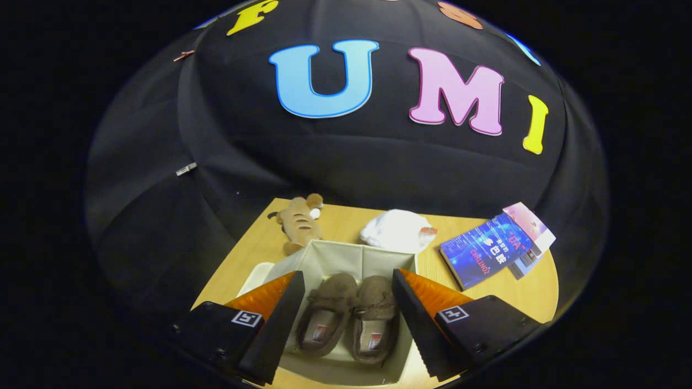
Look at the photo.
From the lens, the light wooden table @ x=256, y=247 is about 0.485 m away.
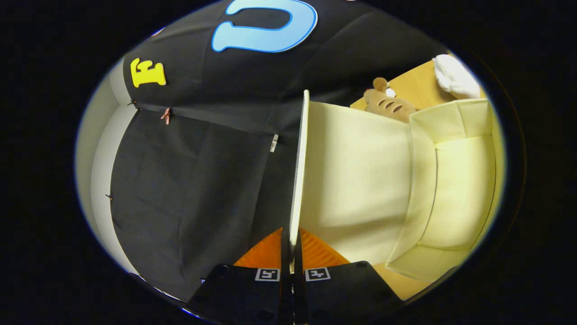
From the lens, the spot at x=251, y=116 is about 0.746 m away.
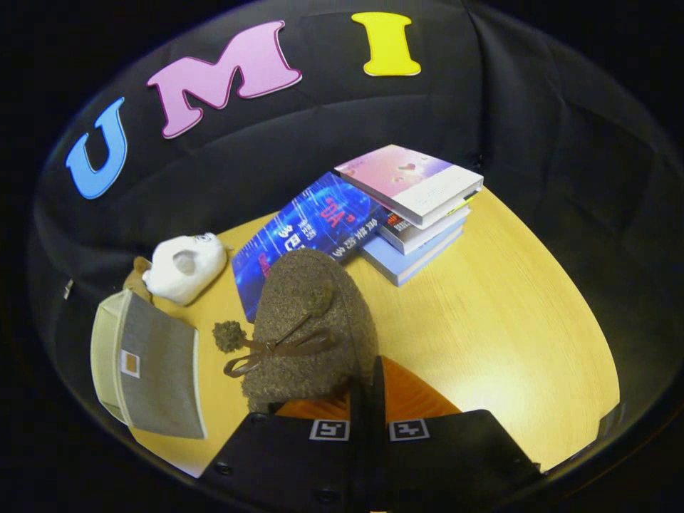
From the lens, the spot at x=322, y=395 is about 0.093 m away.
